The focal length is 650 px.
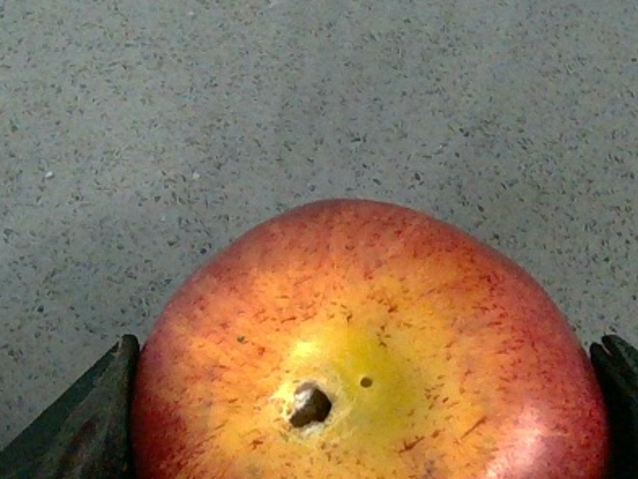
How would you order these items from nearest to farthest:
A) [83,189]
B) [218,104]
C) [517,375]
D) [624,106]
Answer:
[517,375], [83,189], [218,104], [624,106]

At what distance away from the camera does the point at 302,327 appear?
8.3 centimetres

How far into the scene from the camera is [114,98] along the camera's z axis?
28.6cm

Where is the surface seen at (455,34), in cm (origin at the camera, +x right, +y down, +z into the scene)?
(6.8, -10.3, 32.5)

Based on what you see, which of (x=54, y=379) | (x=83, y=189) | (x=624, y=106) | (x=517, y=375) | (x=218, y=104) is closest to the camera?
(x=517, y=375)

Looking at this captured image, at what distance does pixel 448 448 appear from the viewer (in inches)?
2.96

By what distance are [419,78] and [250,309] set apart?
24.6 cm

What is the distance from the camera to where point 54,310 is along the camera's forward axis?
9.35 inches

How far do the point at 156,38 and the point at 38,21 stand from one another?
0.188 ft

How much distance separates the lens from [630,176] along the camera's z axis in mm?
294

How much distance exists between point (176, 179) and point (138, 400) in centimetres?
19.0

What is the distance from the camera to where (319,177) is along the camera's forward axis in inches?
10.90

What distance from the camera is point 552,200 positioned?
0.930ft

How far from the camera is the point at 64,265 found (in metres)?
0.246

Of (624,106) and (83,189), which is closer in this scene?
(83,189)

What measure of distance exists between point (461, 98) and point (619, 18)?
4.37 inches

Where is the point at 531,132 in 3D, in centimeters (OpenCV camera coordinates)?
(9.8, -5.0, 30.0)

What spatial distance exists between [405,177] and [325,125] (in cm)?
4.3

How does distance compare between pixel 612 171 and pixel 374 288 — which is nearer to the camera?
pixel 374 288

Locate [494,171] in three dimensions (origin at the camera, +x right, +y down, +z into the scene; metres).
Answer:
(0.077, -0.030, 0.288)

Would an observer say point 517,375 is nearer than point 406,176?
Yes

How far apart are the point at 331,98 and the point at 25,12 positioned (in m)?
0.154

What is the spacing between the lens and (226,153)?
0.278 meters
